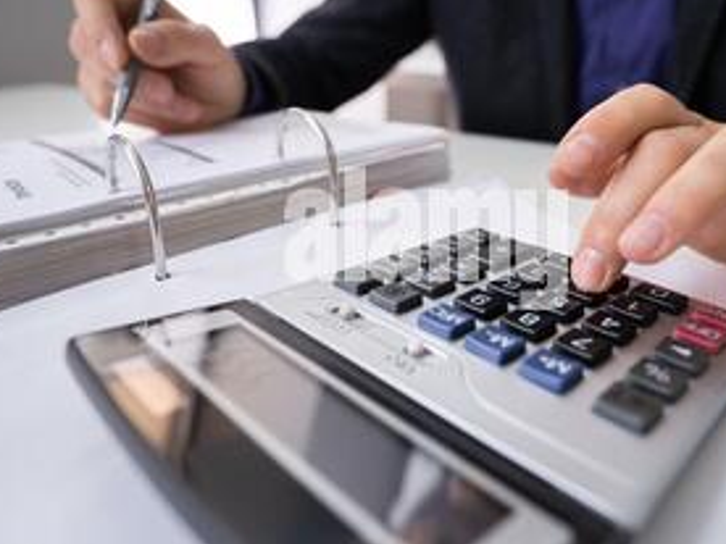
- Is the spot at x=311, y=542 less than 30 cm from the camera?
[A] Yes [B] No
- [A]
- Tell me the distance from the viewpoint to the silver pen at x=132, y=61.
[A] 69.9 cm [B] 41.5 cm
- [B]
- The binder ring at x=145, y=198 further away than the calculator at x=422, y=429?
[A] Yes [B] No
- [A]
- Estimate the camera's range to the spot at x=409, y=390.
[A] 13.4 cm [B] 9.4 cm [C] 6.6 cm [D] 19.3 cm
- [D]
